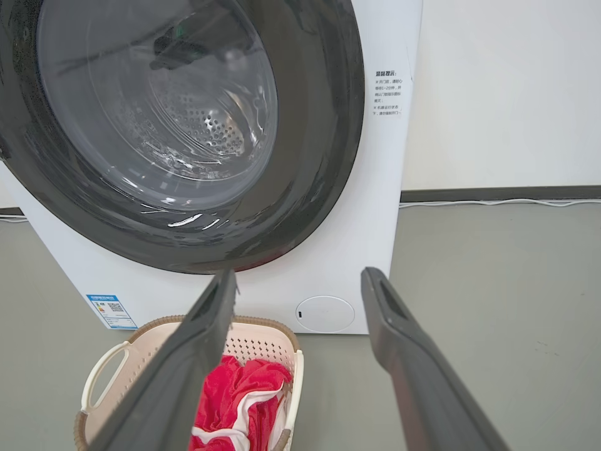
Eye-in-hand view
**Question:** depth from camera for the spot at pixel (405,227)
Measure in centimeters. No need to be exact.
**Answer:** That's 102 centimeters.

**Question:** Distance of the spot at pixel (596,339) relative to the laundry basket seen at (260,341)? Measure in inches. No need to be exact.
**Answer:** approx 28 inches

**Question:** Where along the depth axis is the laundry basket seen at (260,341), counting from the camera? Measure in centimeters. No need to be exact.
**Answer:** Approximately 56 centimeters.

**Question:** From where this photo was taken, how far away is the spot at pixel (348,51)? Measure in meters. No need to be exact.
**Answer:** The depth is 0.32 meters.

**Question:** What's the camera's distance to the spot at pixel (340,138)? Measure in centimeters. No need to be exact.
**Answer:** 37 centimeters, roughly.

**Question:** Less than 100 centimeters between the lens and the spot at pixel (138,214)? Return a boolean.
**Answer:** True

